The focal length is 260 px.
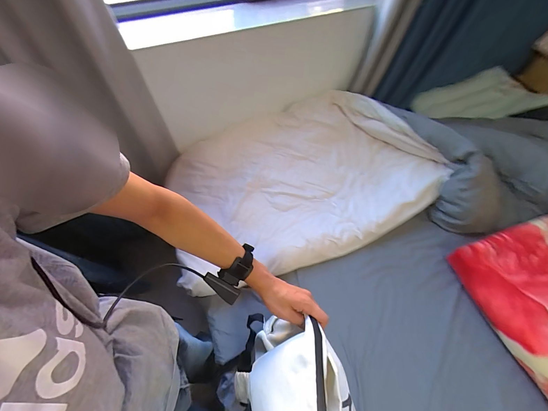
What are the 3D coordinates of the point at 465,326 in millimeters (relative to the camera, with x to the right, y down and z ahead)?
(641, 405, 859)

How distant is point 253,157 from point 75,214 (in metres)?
0.78

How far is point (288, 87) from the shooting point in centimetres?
112.2

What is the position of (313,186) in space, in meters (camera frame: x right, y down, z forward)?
(0.152, -0.075, 0.996)

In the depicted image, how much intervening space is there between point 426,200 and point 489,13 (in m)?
0.69

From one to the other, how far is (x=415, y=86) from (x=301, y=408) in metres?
1.25

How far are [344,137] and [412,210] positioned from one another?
0.39 metres

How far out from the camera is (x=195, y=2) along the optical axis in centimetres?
81.6

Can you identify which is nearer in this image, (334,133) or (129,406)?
(129,406)

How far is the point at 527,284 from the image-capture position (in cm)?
85.1

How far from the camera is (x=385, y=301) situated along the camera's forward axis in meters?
0.89

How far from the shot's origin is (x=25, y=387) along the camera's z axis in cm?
19.3

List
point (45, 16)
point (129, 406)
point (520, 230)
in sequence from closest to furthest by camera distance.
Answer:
point (129, 406), point (45, 16), point (520, 230)

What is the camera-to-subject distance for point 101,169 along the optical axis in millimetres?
262

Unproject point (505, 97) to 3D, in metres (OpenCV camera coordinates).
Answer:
(1.015, -0.474, 1.122)

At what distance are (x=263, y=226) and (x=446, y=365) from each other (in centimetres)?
72.1

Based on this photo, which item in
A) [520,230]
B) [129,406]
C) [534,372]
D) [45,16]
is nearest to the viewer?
[129,406]

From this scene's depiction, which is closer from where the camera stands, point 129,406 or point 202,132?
point 129,406

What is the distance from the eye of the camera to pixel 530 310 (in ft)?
2.53

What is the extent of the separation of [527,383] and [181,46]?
56.85 inches

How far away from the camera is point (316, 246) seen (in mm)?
896

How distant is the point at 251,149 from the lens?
1016mm

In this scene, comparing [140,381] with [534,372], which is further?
[534,372]
